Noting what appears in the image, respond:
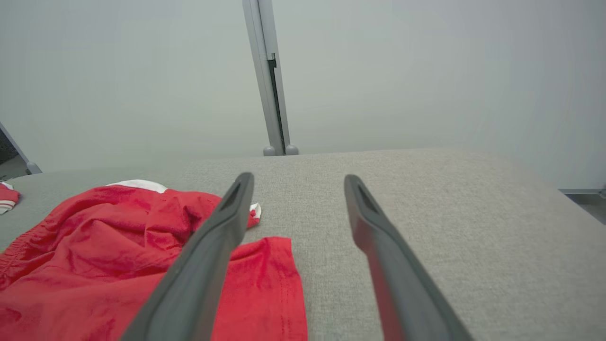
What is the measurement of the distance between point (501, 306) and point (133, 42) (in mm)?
845

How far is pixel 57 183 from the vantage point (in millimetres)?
411

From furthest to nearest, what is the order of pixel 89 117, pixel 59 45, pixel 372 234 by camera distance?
pixel 89 117 → pixel 59 45 → pixel 372 234

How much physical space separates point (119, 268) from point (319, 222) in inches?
7.55

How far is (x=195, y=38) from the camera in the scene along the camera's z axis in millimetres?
573

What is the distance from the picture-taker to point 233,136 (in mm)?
710

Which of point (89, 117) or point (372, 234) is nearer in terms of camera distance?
point (372, 234)

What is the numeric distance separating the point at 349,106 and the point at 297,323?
560 mm

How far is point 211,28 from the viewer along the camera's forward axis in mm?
558

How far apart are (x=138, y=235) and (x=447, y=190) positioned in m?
0.35

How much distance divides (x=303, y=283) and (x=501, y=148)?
744 mm

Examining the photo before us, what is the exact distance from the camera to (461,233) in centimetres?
23.0

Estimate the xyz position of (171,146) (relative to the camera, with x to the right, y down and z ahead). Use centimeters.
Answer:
(-42.5, -6.8, 74.8)

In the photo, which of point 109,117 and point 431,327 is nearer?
point 431,327

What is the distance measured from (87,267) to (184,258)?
0.768 feet

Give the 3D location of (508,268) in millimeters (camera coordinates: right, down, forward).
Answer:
(181, 89, 194)

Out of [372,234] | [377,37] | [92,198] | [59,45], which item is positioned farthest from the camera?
[59,45]

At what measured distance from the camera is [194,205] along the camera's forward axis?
0.23 metres

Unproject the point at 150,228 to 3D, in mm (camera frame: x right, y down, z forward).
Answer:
(-142, 57, 214)

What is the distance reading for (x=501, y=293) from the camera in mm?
177

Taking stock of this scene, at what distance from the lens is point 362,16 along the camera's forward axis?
1.696 ft

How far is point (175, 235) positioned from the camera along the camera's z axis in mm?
222
